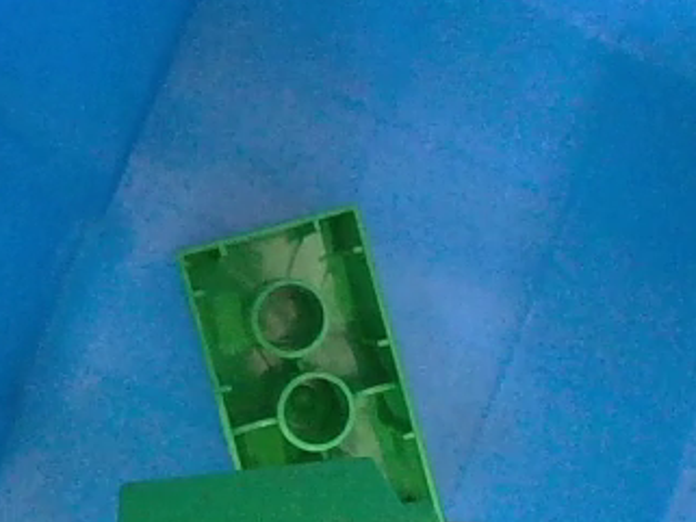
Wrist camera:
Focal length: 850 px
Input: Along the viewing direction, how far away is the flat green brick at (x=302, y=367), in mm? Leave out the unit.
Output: 151
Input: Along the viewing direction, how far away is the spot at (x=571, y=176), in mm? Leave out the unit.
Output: 175
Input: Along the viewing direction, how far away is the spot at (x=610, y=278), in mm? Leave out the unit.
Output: 177
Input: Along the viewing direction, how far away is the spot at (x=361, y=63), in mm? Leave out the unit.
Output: 167
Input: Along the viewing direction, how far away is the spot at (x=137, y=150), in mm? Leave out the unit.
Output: 158
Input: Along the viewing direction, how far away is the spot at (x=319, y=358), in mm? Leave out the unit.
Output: 153
